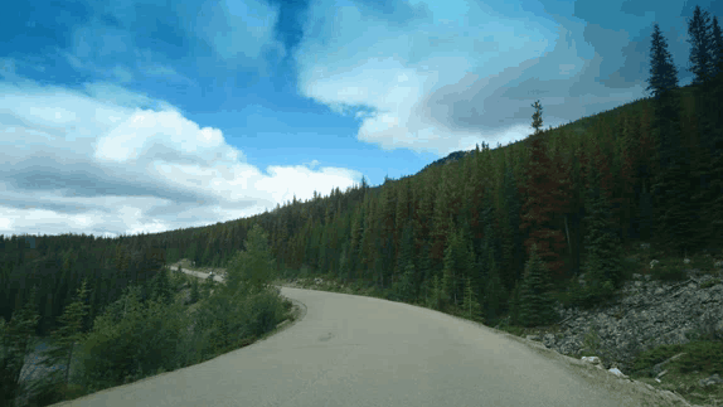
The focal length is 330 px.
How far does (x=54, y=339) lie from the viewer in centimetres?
1540

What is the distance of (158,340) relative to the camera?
30.9ft

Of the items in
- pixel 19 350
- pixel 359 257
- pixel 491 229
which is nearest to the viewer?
pixel 19 350

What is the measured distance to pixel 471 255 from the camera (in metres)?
30.5

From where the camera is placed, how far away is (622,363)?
37.9 ft

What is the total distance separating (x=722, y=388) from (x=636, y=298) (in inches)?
740

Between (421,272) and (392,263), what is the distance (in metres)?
9.56

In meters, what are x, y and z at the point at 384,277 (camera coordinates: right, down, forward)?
(3.59, 11.13, 49.20)

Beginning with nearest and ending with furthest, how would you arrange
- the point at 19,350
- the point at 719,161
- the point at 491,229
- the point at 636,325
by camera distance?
1. the point at 19,350
2. the point at 636,325
3. the point at 719,161
4. the point at 491,229

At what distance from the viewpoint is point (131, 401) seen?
218 inches

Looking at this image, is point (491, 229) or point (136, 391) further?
point (491, 229)

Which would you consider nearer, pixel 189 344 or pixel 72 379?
pixel 72 379

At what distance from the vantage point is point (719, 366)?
7.25 metres

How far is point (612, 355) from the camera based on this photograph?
13.5m

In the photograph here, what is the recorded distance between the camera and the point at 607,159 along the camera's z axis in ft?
126

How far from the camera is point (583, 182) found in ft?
116

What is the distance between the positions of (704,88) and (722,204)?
42.2ft

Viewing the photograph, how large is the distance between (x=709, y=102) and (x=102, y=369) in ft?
144

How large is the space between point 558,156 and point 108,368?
3805 centimetres

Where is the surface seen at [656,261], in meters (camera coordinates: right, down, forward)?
(23.24, 4.58, 24.82)

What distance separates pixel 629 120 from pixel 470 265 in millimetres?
40543

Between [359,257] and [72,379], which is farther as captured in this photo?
[359,257]

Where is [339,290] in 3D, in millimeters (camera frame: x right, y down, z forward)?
(-3359, 13798, 52570)
